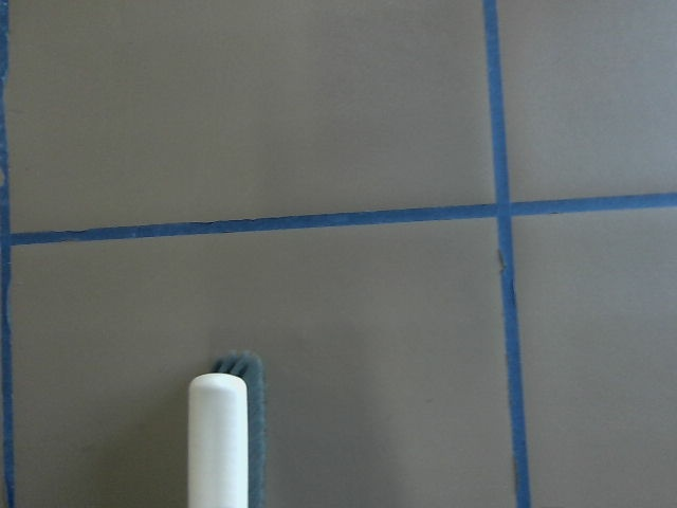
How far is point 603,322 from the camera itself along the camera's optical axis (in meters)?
0.35

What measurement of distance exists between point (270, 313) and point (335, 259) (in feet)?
0.22

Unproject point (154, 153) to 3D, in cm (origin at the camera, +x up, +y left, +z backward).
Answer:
(7.9, 14.9, -39.4)

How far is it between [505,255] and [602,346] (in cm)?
9.4

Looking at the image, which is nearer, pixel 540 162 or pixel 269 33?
pixel 540 162

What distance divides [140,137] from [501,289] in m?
0.31

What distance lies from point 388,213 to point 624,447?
0.775 feet

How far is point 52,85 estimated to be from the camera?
406 millimetres

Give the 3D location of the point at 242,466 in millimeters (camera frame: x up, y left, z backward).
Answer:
(-143, 65, -327)

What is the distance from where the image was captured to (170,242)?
39.0 cm

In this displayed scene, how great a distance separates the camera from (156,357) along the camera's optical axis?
0.39 m

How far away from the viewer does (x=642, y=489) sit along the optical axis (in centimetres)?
34.3

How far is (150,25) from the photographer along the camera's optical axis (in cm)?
39.8

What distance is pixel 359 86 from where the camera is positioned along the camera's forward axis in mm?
377

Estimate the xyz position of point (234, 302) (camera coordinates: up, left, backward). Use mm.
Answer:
(-39, 82, -382)

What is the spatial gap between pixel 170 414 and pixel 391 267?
20.9cm

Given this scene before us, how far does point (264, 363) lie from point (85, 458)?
0.17 m

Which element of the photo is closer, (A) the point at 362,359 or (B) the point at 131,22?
(A) the point at 362,359

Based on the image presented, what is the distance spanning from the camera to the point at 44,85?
406 millimetres

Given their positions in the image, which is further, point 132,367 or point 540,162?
point 132,367

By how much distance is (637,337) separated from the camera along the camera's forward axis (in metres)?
0.35
